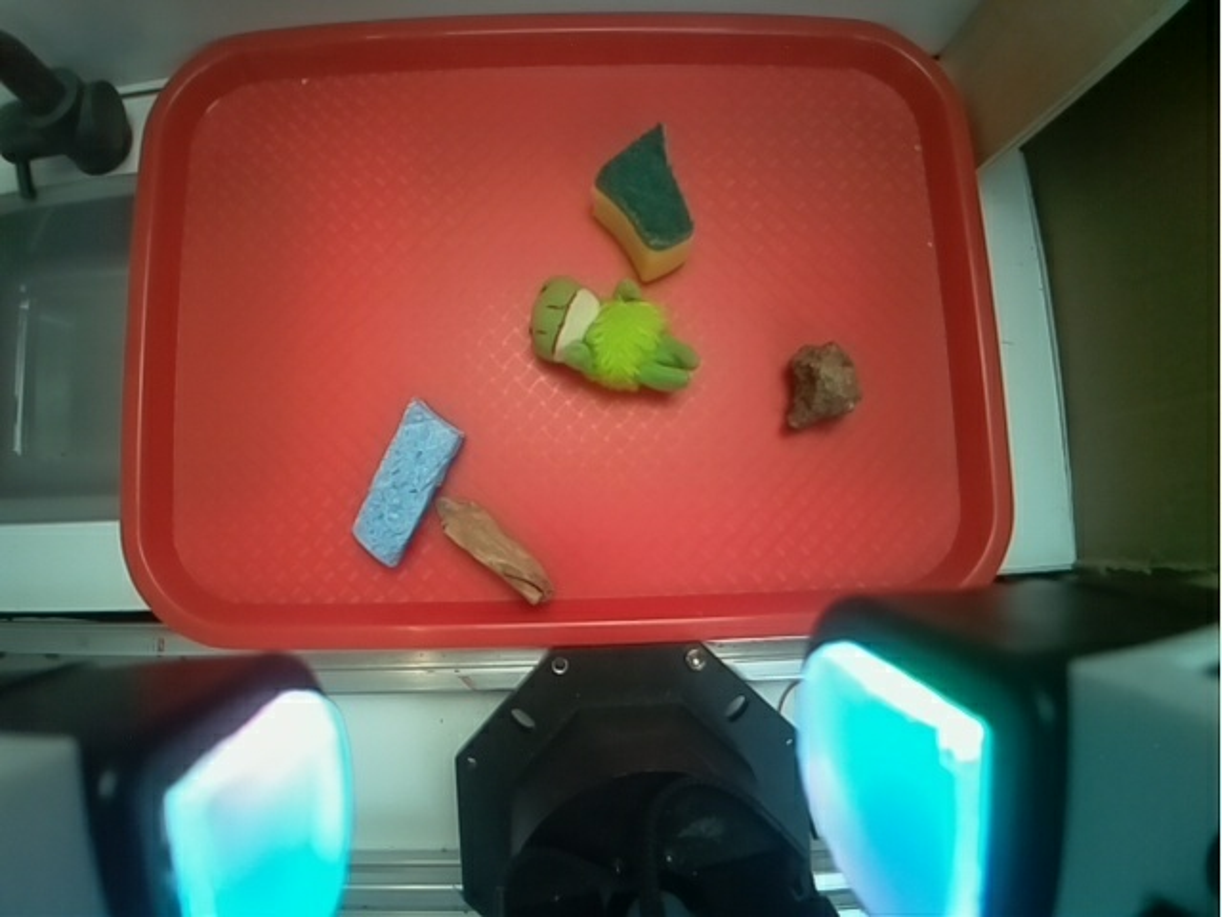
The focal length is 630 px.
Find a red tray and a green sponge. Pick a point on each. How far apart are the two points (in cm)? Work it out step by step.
Red tray: at (172, 346), depth ≈ 29.8 cm
Green sponge: at (648, 203), depth ≈ 28.3 cm
Difference in the image plane ≈ 23.8 cm
Depth difference = 29.8 − 28.3 = 1.5 cm
Straight-line distance = √(difference in the image plane² + depth difference²) = √(23.8² + 1.5²) = 23.8 cm
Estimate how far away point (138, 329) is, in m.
0.29
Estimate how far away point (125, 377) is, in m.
0.29
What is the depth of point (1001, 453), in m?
0.29
